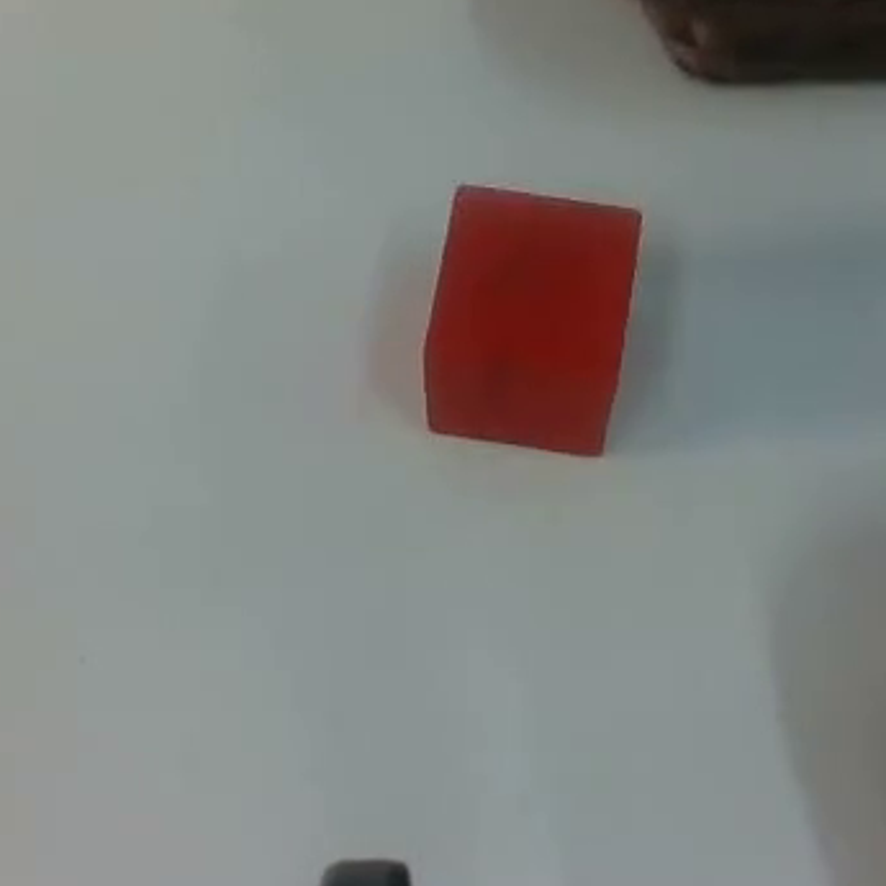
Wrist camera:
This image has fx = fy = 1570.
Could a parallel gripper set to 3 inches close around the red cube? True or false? true
